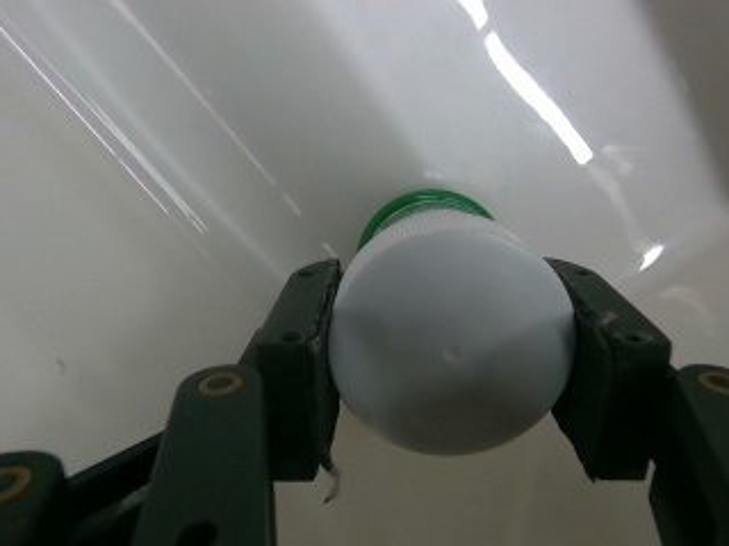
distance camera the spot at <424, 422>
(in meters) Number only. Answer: 0.08
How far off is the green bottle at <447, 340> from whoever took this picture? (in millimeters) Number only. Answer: 80
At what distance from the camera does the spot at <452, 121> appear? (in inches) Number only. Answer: 5
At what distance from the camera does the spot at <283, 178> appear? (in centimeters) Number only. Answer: 13
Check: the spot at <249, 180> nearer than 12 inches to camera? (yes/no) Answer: yes
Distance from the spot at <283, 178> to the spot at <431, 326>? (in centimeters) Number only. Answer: 7
